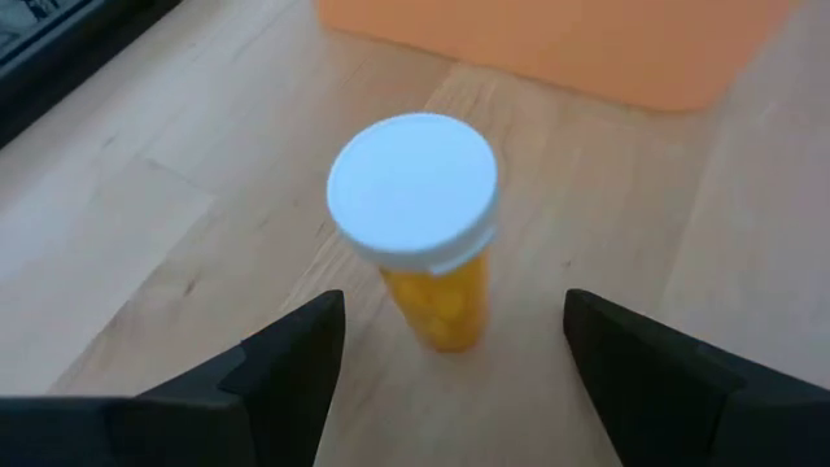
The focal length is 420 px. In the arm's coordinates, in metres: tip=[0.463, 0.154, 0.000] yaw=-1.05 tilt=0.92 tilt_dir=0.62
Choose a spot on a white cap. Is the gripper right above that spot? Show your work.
White cap: at (415, 221)
Where the gripper would land: (457, 310)
Gap right in the image: about -0.003 m
Gap up in the image: about -0.009 m (measured parallel to the ground, though from here the point appears above the landing spot)
Image right, in the arm's axes = (cos(yaw), sin(yaw)) = (cos(-1.05), sin(-1.05)) = (0.498, -0.867)
Image up, in the arm's axes = (-sin(yaw), cos(yaw)) = (0.867, 0.498)
Move = gap right * image right + gap up * image up = -0.003 * (0.498, -0.867) + (-0.009) * (0.867, 0.498) = (-0.009, -0.002) m
Goal = tip + move = (0.463, 0.154) + (-0.009, -0.002) = (0.454, 0.152) m
Length of the move = sqrt((-0.009)^2 + (-0.002)^2) = 0.009 m
Lined up (within 0.02 m)? 0.009 < 0.02, so yes
